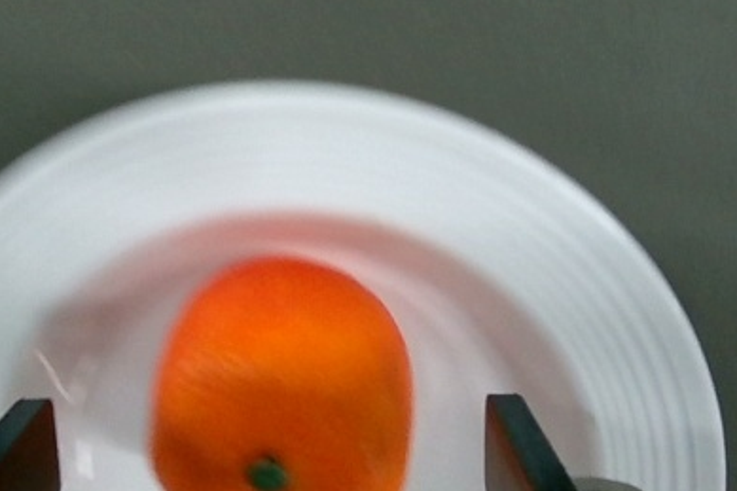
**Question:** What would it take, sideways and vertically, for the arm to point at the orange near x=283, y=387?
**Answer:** 3mm right and 17mm up

